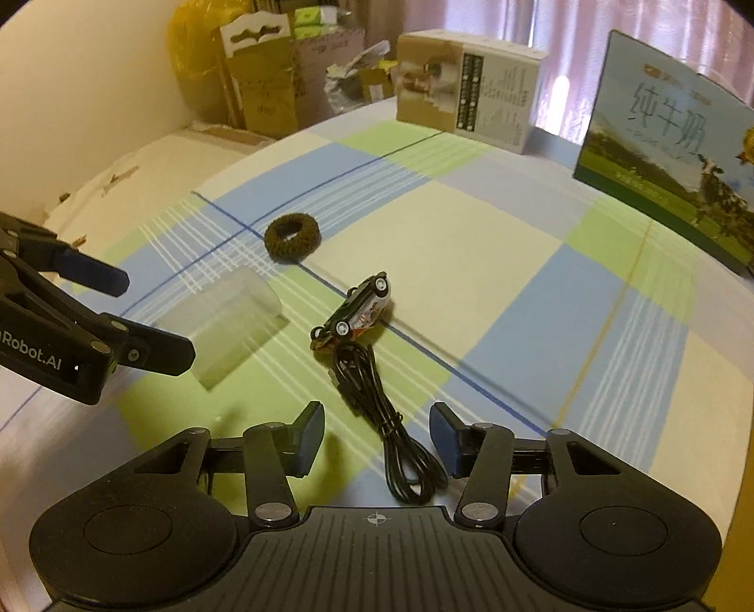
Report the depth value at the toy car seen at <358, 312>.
~21 centimeters
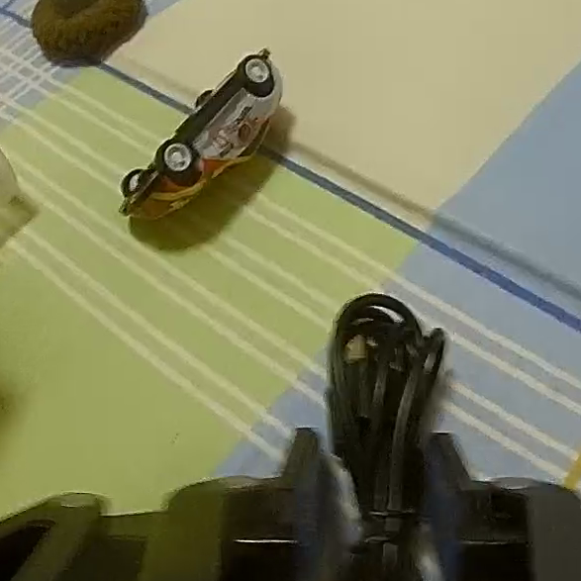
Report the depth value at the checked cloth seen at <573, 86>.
~25 centimeters
